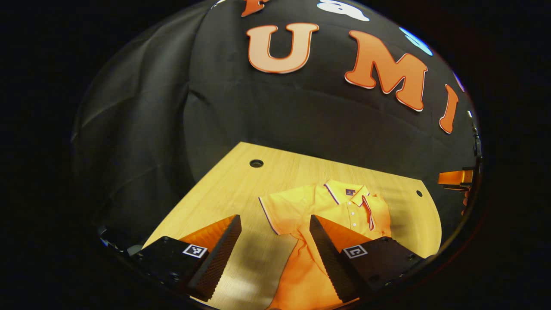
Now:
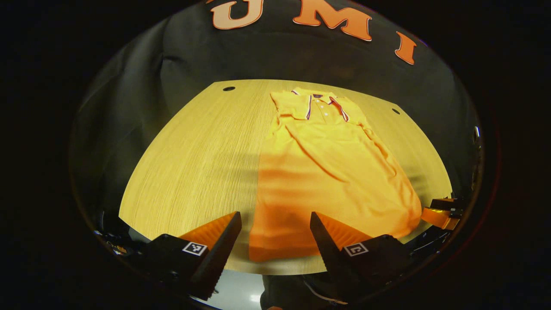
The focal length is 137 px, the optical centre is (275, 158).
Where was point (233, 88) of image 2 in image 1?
[261, 163]
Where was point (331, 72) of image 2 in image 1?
[366, 154]
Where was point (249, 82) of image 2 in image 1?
[280, 156]
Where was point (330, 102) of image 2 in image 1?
[361, 204]
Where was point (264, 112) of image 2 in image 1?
[293, 217]
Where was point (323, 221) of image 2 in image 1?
on the gripper
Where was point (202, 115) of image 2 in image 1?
[224, 201]
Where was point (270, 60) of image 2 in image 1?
[308, 134]
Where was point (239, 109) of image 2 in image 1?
[267, 205]
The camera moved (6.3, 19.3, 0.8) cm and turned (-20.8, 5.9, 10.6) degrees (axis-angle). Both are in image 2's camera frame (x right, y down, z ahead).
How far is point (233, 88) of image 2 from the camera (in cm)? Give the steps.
Same point in image 1: (261, 163)
Lens distortion: too large to triangulate
Depth ≈ 52.1 cm
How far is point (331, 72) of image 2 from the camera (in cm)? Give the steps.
Same point in image 1: (366, 154)
Lens distortion: too large to triangulate
Depth ≈ 51.3 cm
